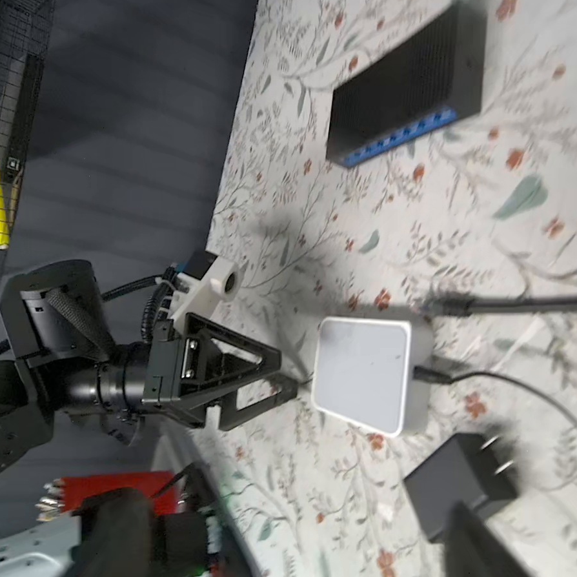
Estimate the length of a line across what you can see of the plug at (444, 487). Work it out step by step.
Real span ≈ 5.5 cm
Edge pixels: (412, 504), (502, 460)
Apparent span = sqrt((502 - 412)^2 + (504 - 460)^2) = 100 px
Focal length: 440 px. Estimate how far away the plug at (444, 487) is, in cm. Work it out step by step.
Depth = focal length * real span / apparent span = 440 * 5.5 / 100 = 24.2 cm
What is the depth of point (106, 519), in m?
0.439
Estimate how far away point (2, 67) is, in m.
0.584
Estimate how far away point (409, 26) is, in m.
0.363
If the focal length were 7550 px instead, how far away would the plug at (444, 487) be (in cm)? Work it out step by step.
Depth = focal length * real span / apparent span = 7550 * 5.5 / 100 = 415.2 cm
